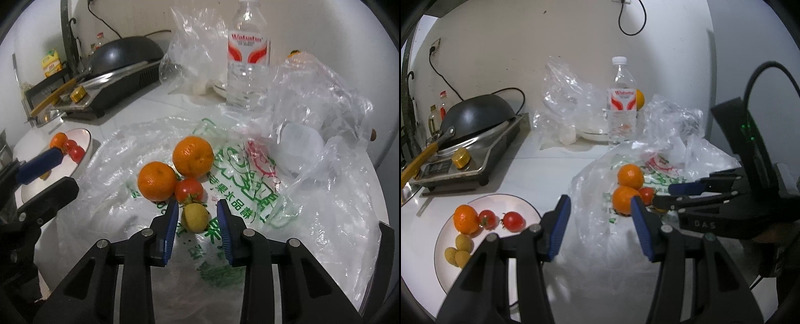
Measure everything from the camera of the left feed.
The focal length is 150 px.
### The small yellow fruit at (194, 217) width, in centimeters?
around 2.4 centimetres

